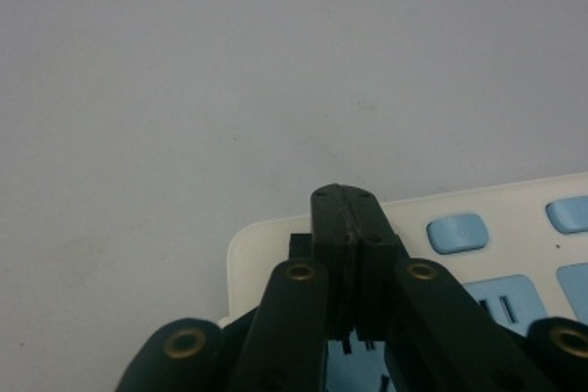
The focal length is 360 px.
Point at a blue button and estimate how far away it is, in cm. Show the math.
Position in the image: (456, 232)
Opposite edges: (430, 238), (486, 229)
Size in the image = sqrt((486 - 430)^2 + (238 - 229)^2) = 57 px
True size ≈ 1.8 cm
Distance = focal length * true size / size in the image = 360 * 1.8 / 57 = 11.4 cm
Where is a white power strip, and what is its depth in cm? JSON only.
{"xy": [526, 250], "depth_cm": 11.1}
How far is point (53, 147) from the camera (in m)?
0.167
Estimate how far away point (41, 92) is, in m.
0.184
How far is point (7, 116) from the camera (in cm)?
17.6
